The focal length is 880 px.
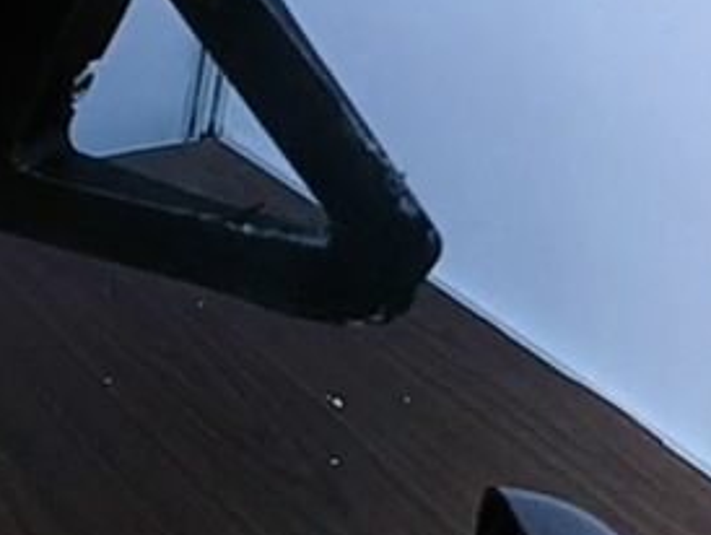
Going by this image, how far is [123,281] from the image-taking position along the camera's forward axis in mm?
610

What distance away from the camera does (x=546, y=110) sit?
24.94 inches

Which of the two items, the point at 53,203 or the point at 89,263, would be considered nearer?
the point at 53,203

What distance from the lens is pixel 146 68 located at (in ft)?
2.71

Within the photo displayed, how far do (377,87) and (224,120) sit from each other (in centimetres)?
21.7

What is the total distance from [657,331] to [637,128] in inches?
5.68

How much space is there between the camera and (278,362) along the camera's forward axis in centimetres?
56.9

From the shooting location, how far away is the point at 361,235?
0.11m

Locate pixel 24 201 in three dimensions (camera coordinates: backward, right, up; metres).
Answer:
(-0.122, -0.048, 0.010)

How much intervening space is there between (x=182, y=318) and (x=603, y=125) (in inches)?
12.67

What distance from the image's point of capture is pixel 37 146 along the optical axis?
123mm

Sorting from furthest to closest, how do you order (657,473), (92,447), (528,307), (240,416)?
(528,307), (657,473), (240,416), (92,447)

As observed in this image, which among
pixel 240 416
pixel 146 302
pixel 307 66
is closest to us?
pixel 307 66

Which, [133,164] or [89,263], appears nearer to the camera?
[89,263]

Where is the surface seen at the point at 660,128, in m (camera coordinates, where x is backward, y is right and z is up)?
(-0.573, 0.208, 0.095)

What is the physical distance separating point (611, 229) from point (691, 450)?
0.17m

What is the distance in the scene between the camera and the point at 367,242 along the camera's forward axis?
0.11 m

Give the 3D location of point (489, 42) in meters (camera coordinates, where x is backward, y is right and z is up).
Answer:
(-0.654, 0.102, 0.171)

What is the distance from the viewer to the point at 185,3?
0.11m

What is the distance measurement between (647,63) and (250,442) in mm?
361

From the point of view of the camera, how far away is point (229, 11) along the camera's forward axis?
106mm

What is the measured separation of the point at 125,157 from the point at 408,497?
17.81 inches

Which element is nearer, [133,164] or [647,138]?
[647,138]
